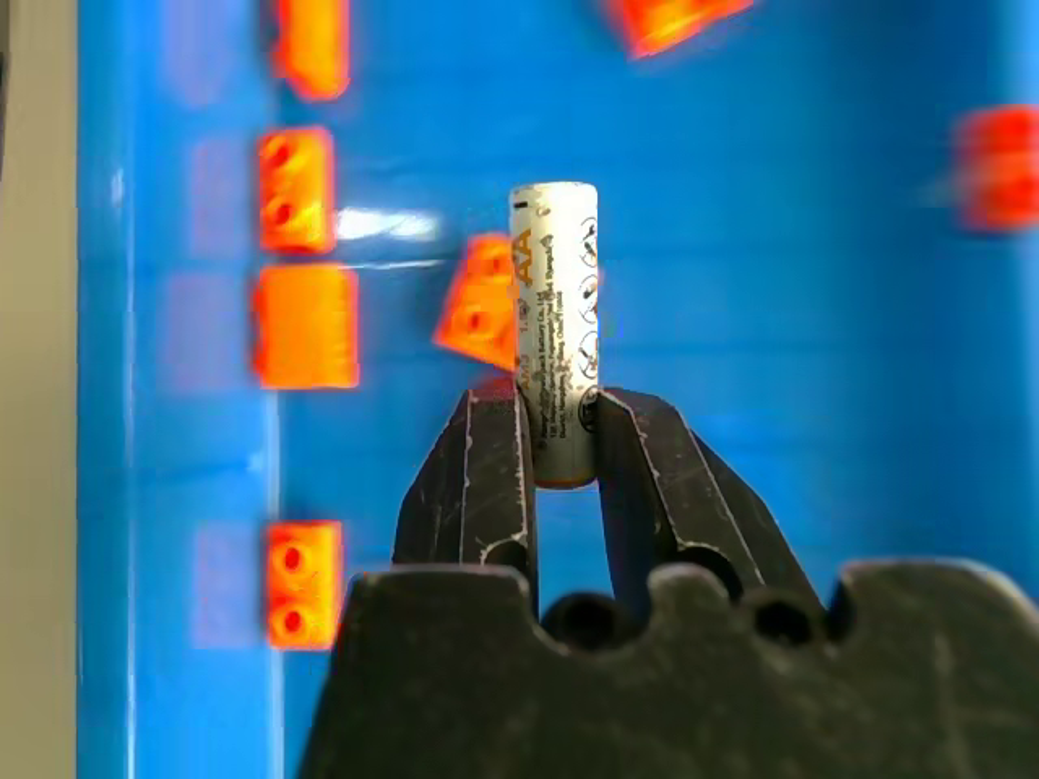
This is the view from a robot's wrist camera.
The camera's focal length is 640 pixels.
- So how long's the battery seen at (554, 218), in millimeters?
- 50mm
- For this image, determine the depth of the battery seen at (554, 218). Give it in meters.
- 0.105m
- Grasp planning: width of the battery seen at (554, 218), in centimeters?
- 1.4cm
